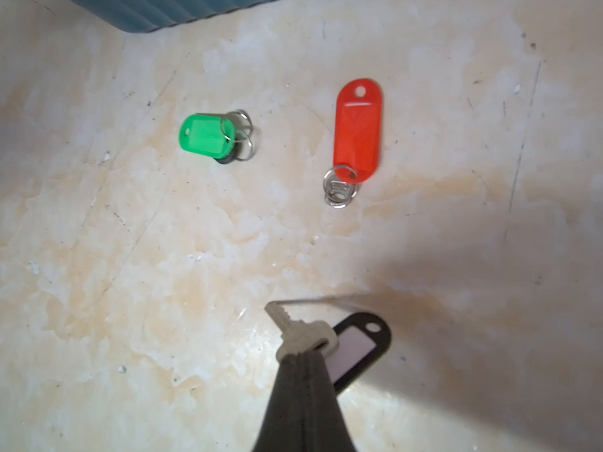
Before the grasp: does the red-tag key at 358,130 fit within a 10 mm grip aperture?
(A) Yes (B) No
B
How far from the camera would you say the red-tag key at 358,130 is?
(A) 134 mm (B) 40 mm (C) 89 mm (D) 59 mm
A
depth of the green-tag key at 207,138
(A) 274 mm (B) 164 mm
B
Quick check: how far is the table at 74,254 from the green-tag key at 207,138?
(A) 314 mm (B) 149 mm (C) 662 mm
B
